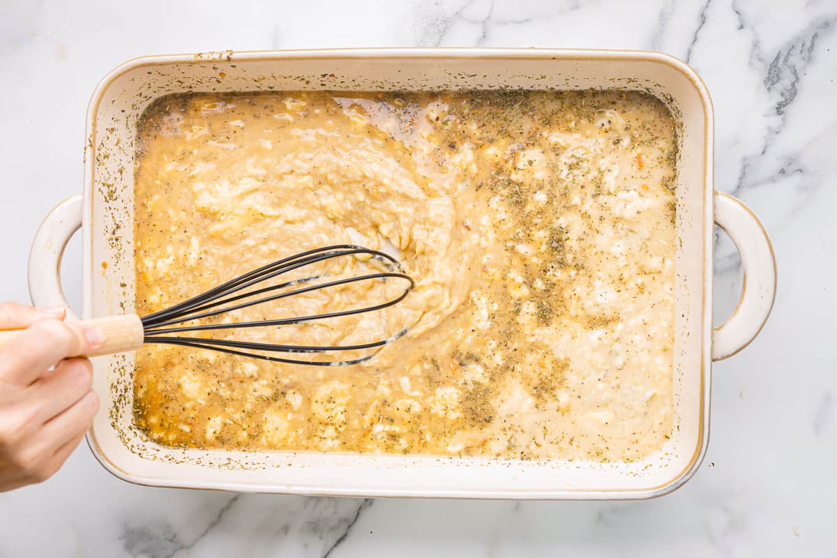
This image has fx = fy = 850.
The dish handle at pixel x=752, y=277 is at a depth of 46.5 centimeters.
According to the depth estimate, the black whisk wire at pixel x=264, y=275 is 50.4 centimeters from the camera.
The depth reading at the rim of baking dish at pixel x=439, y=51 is 46.9 centimeters.
